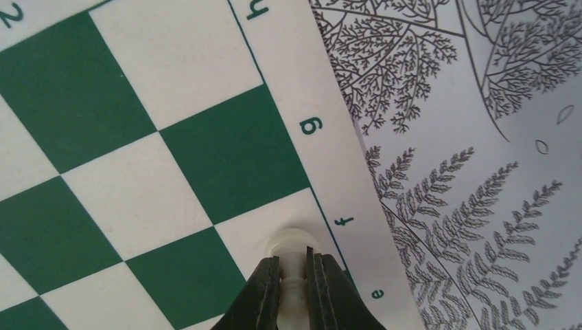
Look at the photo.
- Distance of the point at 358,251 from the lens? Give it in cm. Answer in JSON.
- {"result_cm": 11.0}
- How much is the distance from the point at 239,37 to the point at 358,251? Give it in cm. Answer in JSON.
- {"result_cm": 8.4}
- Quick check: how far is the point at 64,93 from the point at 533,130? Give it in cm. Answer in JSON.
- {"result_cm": 15.2}
